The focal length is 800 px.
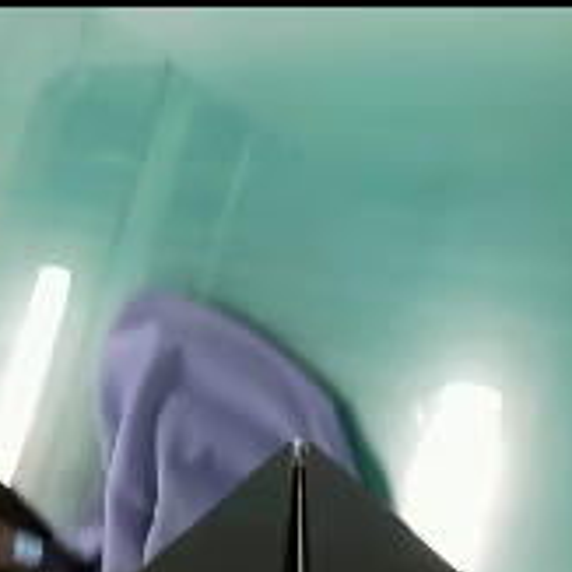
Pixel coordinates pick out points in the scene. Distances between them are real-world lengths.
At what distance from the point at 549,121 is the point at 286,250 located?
0.534ft

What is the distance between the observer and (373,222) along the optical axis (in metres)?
0.47

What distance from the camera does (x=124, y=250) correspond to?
1.839 feet

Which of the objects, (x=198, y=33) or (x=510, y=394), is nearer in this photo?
(x=510, y=394)

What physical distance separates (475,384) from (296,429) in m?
0.10

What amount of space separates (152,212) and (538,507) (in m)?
0.32

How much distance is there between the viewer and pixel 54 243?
59.8 centimetres

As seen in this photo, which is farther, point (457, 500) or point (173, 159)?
point (173, 159)

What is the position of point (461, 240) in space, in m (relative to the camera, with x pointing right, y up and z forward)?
(0.094, 0.024, 0.439)

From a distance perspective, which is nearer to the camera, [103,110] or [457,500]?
[457,500]

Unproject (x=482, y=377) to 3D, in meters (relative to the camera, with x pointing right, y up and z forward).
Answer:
(0.101, -0.047, 0.415)

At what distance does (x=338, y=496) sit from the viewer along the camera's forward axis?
0.14 meters

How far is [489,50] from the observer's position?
17.99 inches

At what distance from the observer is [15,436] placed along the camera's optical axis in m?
0.57

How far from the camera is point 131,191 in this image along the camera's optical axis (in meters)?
0.57

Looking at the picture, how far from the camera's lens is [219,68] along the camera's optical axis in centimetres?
55.5

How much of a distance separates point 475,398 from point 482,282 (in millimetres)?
61

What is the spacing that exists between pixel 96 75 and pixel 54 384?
0.24m

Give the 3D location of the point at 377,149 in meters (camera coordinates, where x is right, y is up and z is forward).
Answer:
(0.053, 0.079, 0.478)

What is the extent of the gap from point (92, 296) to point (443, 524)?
292mm

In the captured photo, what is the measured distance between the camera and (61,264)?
58.9cm
